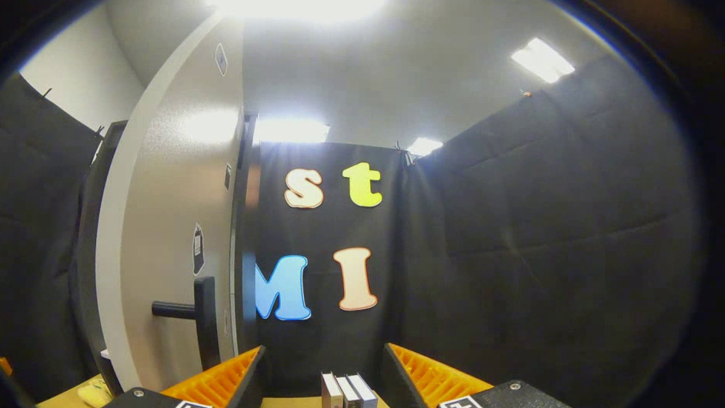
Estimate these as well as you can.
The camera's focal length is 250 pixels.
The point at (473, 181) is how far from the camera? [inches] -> I'd say 32.8 in.
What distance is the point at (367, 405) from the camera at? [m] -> Looks like 0.361 m.
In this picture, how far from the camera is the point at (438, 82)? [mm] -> 1820 mm, roughly.
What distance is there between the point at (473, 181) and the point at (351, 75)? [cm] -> approx 153.6 cm
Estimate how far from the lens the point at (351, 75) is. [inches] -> Depth: 70.1 in.
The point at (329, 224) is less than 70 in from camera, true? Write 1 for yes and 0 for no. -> 1
